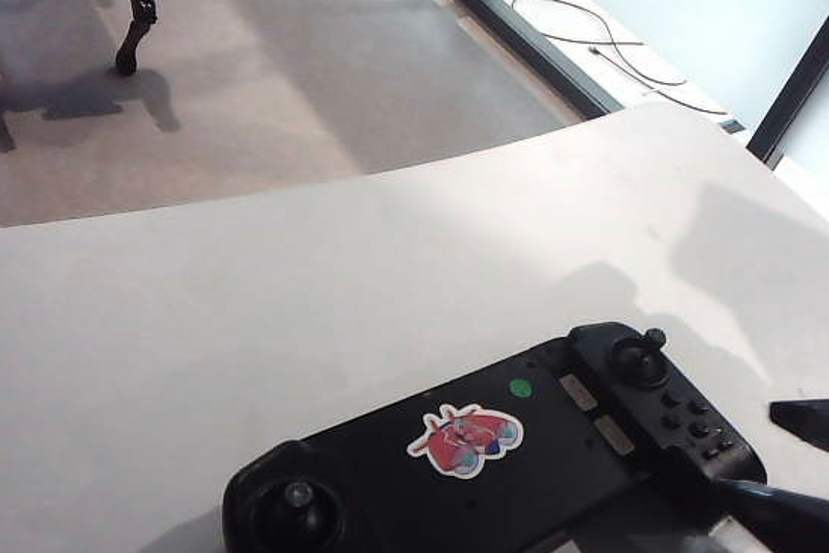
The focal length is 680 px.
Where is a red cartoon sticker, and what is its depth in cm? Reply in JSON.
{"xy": [470, 437], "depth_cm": 29.4}
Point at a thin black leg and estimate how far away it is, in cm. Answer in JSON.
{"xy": [141, 18], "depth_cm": 139.1}
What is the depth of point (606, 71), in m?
2.06
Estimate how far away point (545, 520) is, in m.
0.28
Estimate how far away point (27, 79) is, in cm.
151.0
